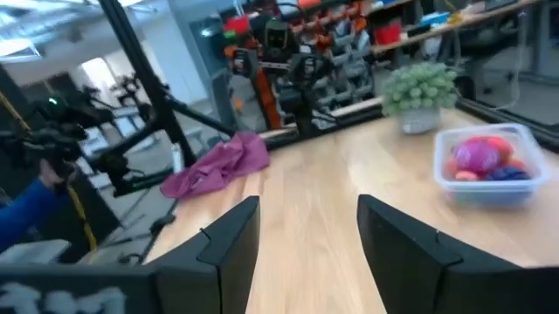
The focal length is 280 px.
Q: How far does the small pink ball located at x=476, y=153 sit from the gripper fingertips in centimeters? Just the number.
A: 40.8
